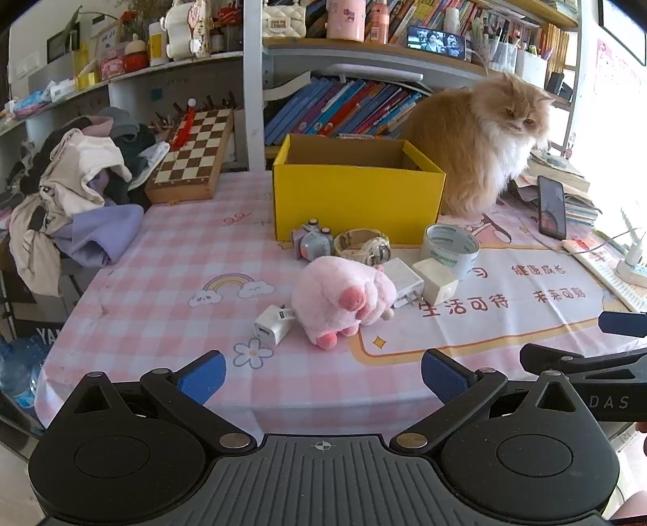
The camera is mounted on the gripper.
Given 50 inches, is pixel [276, 23] nearer the camera than that? yes
Give me the range from the camera to pixel [381, 27]. Around 20.1 inches.
How far is pixel [218, 156] from me, looking through this camera? 23.0 inches.
